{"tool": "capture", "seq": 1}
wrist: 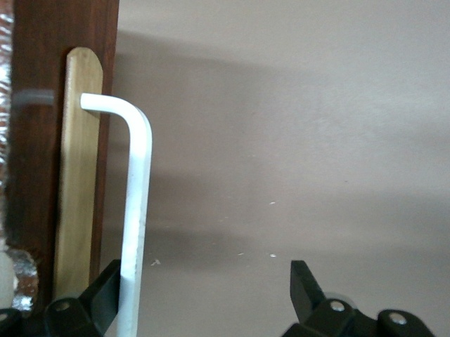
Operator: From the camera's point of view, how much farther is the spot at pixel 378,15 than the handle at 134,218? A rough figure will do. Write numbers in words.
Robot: thirteen centimetres
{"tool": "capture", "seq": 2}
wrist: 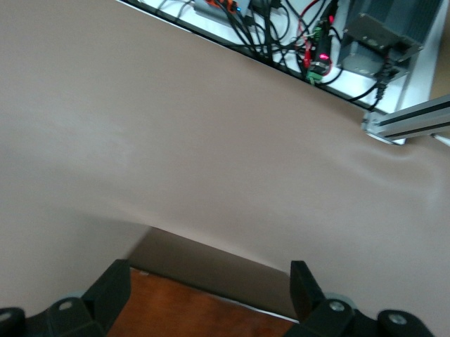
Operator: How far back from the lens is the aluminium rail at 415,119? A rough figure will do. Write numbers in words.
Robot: forty-one centimetres
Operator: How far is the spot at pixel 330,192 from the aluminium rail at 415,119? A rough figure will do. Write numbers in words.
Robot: nineteen centimetres
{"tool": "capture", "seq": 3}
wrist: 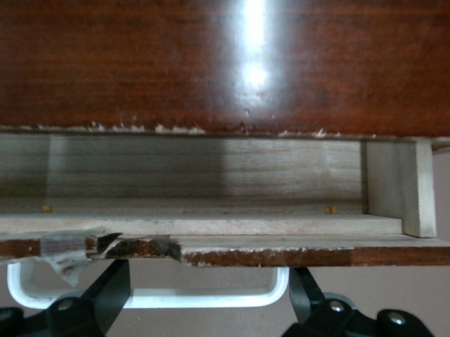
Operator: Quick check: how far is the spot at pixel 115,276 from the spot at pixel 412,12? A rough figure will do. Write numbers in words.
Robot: nineteen centimetres
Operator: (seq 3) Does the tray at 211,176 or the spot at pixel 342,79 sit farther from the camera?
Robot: the tray at 211,176
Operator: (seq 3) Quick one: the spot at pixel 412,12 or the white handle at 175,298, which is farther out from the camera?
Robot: the white handle at 175,298
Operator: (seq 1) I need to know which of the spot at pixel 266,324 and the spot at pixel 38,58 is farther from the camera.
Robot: the spot at pixel 266,324
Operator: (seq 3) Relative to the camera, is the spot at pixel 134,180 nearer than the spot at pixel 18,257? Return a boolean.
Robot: false
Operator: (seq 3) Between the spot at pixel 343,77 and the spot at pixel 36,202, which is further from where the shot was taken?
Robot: the spot at pixel 36,202
